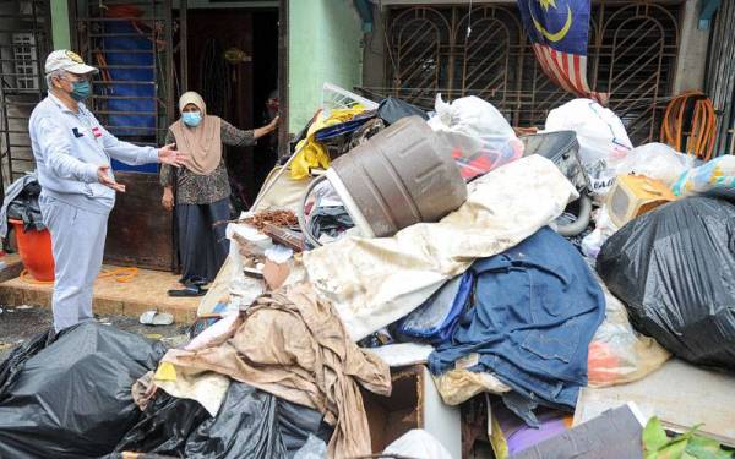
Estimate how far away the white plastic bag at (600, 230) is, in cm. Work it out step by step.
Opposite edges: (604, 204), (592, 262)
True span ≈ 30.6 cm
Span in pixels = √((604 − 592)² + (262 − 204)²) = 59 px
Focal length ≈ 570 px
Depth = focal length × true span ÷ span in pixels = 570 × 30.6 ÷ 59 = 295.6 cm
